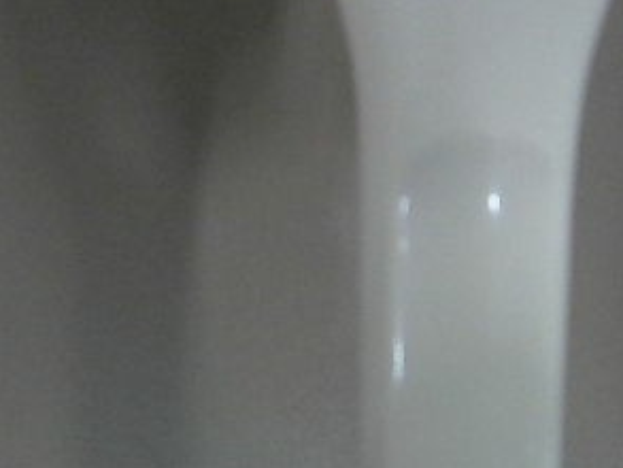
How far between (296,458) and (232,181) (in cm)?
7.1

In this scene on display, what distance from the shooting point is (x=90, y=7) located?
0.635ft

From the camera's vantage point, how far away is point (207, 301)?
8.62 inches

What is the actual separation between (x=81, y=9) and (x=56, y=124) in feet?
0.079

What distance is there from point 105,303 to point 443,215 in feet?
0.440

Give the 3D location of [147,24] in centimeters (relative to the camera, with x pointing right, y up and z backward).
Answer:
(-3.2, 4.2, -19.6)

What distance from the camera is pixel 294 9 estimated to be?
0.197 meters

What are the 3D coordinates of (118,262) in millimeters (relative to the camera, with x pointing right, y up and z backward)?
(-41, -6, -214)

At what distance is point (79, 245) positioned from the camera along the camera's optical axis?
0.693 ft

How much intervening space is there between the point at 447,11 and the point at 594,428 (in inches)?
6.50

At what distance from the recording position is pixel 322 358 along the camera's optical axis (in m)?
0.227

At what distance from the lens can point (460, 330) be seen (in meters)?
0.095

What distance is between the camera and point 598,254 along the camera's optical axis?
0.737 ft

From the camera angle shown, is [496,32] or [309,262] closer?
[496,32]

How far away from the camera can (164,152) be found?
0.675ft

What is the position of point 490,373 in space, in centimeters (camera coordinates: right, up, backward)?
(1.7, -1.4, -9.5)

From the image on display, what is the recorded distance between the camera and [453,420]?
9.5 centimetres

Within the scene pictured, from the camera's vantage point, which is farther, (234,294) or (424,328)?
(234,294)

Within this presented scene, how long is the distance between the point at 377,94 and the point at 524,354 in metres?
0.031
